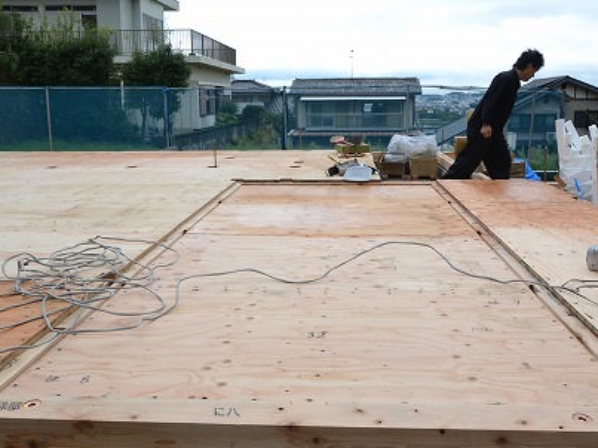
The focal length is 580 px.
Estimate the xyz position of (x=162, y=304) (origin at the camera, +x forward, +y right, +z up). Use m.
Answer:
(2.18, -0.49, -0.29)

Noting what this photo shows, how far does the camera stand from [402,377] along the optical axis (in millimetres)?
1617

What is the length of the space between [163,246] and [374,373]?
1568 mm

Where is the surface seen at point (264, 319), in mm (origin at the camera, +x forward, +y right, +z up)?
(2031, -113, -325)

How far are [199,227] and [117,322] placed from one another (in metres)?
1.33

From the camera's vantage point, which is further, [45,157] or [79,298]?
[45,157]

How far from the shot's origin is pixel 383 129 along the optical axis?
933cm

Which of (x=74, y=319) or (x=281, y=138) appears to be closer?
(x=74, y=319)

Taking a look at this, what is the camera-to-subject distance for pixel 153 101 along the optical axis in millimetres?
9654

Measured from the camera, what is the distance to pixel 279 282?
2.39 m

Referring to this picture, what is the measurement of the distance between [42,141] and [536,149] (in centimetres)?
781

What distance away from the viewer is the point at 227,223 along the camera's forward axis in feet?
11.3

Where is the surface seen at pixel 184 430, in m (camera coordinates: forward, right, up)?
(1.42, -0.26, -0.48)

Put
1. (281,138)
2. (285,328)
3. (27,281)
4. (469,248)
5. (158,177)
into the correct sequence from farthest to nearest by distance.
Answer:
(281,138) → (158,177) → (469,248) → (27,281) → (285,328)

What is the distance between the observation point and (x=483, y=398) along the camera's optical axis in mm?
1493

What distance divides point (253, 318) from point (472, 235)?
158cm

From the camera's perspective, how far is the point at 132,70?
16.2m

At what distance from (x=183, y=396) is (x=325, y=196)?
2.89 meters

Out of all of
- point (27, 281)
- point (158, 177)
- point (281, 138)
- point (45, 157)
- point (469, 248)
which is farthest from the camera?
point (281, 138)

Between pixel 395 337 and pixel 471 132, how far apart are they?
3.85 meters

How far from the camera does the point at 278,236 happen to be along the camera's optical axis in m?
3.12

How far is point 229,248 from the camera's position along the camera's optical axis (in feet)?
9.51

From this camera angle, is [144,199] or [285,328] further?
[144,199]
